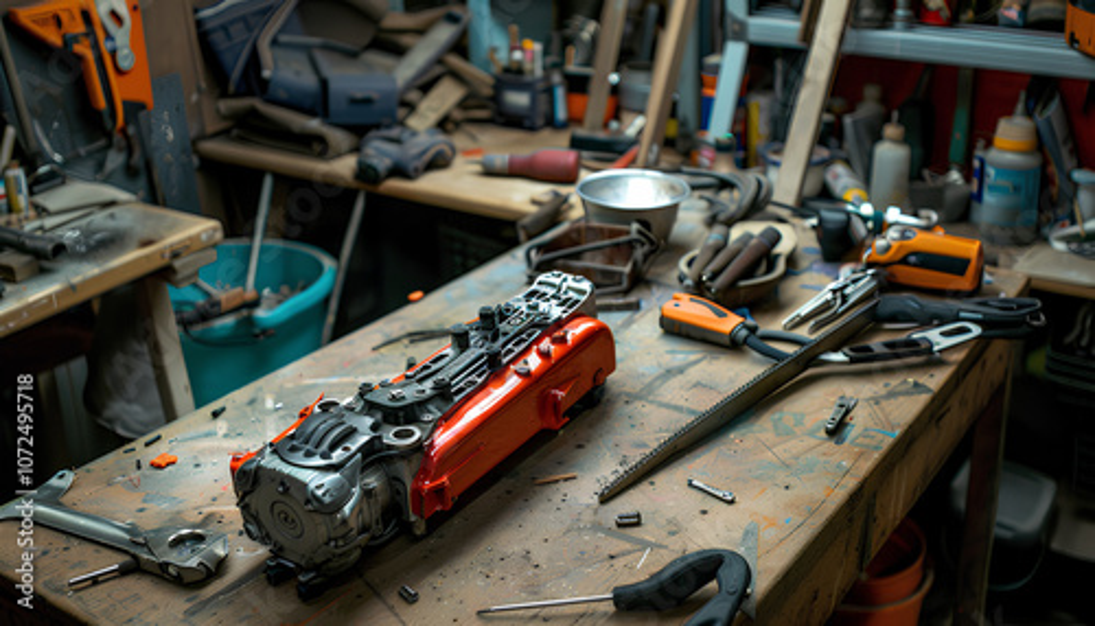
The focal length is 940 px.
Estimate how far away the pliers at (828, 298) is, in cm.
176.4
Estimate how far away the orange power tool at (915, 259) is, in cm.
182.2
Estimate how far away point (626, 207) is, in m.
2.121
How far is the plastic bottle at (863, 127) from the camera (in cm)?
260.9
